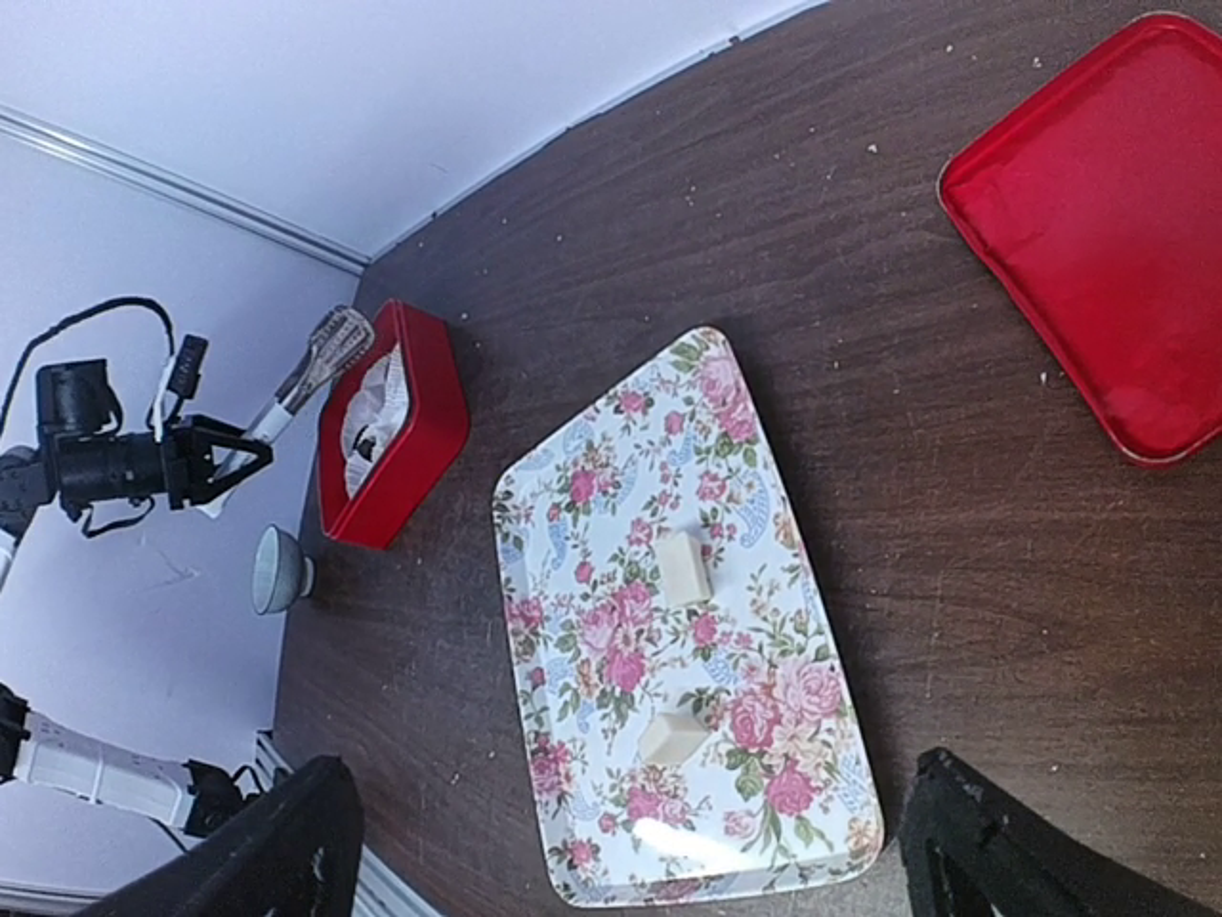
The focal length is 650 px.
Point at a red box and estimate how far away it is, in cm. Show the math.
Position in the image: (367, 520)
Edge pixels: (328, 536), (448, 333)
Apparent span = sqrt((448 - 328)**2 + (536 - 333)**2) = 236 px
Physical span ~ 22.5 cm
Depth = focal length * physical span / apparent span = 650 * 22.5 / 236 = 62.0 cm
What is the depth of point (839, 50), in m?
0.361
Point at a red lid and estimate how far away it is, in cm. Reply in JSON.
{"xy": [1089, 199], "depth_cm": 23.0}
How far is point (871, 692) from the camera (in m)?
0.256
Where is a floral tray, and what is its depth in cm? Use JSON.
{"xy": [770, 810], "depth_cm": 26.8}
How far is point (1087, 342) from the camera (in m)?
0.222
